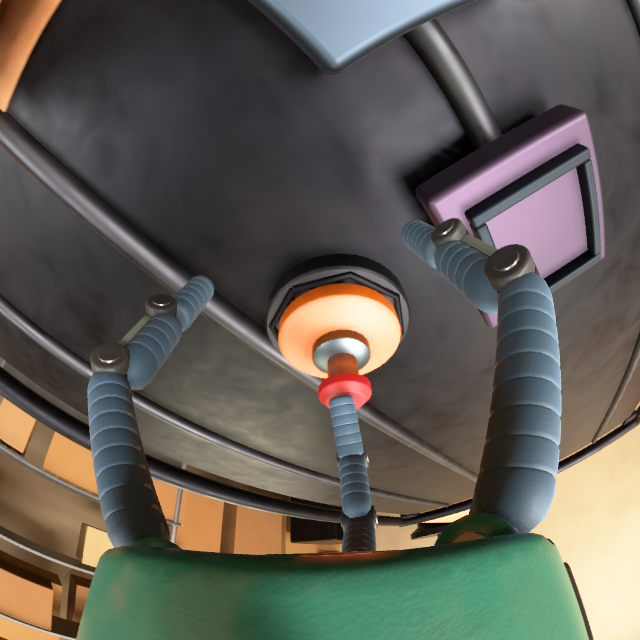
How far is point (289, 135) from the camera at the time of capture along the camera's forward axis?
15.1 cm

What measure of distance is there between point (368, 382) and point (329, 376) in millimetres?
28

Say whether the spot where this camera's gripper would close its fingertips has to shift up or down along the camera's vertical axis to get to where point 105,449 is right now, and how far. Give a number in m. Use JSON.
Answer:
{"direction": "down", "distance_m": 0.035}

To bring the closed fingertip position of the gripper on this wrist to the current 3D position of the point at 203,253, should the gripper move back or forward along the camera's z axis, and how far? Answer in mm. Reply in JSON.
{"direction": "forward", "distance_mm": 38}

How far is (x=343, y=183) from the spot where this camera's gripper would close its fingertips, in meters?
0.087

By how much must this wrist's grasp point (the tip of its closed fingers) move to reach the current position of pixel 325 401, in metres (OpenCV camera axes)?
(0.004, 0.055, 0.022)

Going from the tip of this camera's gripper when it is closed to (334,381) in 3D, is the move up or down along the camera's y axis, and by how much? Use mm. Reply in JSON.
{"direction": "down", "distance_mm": 40}

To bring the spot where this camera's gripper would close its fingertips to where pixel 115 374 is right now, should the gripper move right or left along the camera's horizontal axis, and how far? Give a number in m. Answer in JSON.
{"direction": "left", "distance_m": 0.066}

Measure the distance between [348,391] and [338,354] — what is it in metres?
0.033

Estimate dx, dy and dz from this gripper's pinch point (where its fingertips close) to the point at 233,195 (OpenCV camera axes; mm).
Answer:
(-57, -80, 9)

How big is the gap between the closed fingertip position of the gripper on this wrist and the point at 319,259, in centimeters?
5.8

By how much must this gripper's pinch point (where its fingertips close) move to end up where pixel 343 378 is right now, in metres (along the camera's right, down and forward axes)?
(0.015, 0.039, 0.015)

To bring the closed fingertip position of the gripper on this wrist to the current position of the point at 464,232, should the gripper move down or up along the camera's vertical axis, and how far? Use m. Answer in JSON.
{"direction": "up", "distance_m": 0.032}

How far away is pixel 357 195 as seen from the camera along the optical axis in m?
0.180

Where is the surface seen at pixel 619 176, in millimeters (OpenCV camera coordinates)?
(271, -130, 143)

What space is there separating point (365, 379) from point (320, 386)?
30 millimetres

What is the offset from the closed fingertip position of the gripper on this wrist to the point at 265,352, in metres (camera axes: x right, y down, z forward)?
(-0.049, 0.031, 0.093)

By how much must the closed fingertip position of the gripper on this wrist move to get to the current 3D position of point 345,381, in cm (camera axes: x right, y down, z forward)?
(1.6, 4.0, 1.3)

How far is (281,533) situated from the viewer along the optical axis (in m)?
2.293

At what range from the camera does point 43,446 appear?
5.354 ft
